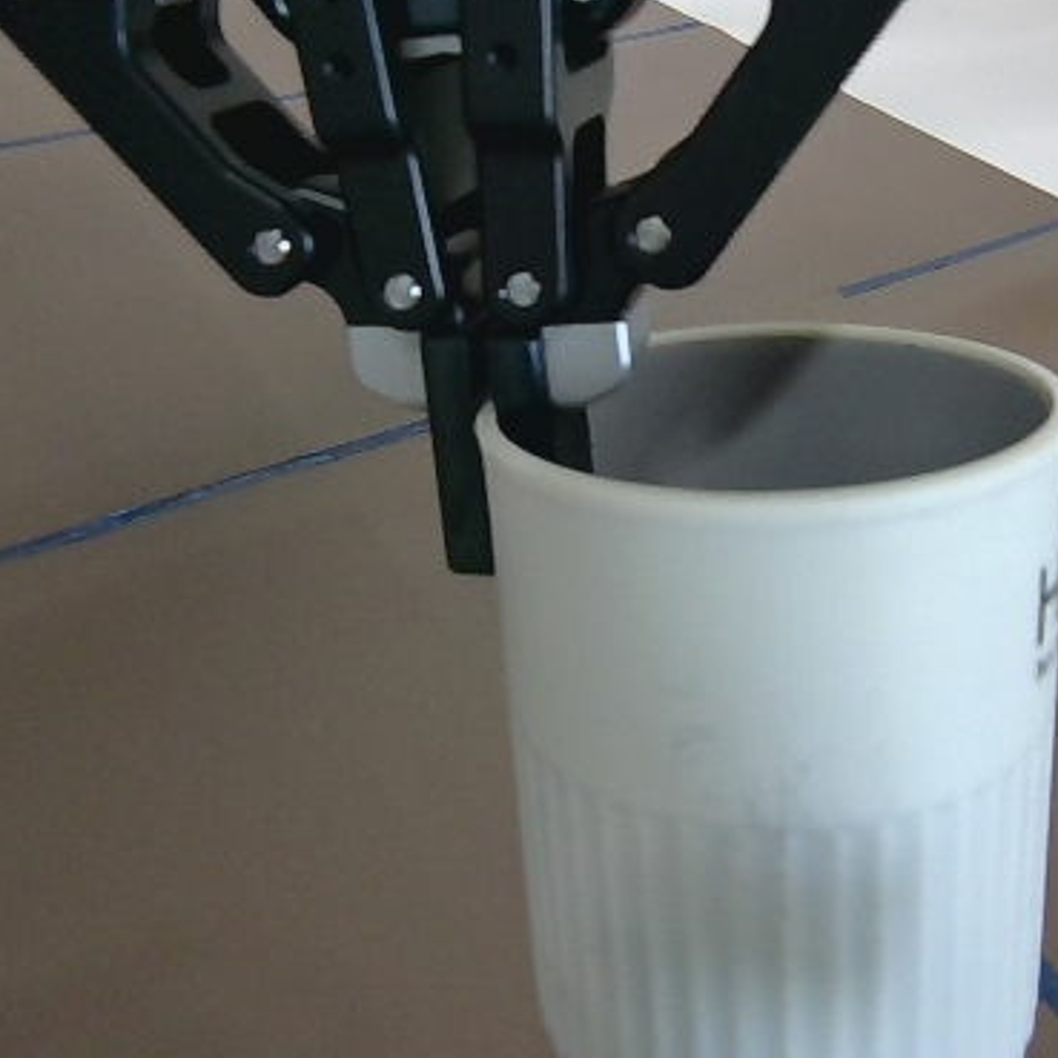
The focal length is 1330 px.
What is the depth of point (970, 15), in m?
1.434
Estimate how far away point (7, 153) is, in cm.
81.9
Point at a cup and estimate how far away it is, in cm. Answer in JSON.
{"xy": [781, 772], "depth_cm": 16.3}
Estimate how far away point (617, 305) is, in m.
0.183
